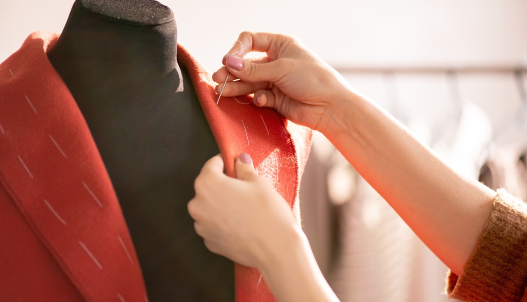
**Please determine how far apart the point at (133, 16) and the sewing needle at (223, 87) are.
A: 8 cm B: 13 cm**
B

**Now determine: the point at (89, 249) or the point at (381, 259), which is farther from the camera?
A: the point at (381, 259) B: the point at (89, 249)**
A

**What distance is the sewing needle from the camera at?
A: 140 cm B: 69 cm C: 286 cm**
B

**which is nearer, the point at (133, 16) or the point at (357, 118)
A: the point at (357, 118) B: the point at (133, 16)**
B

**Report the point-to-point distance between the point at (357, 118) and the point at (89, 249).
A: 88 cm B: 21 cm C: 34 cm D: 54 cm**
C

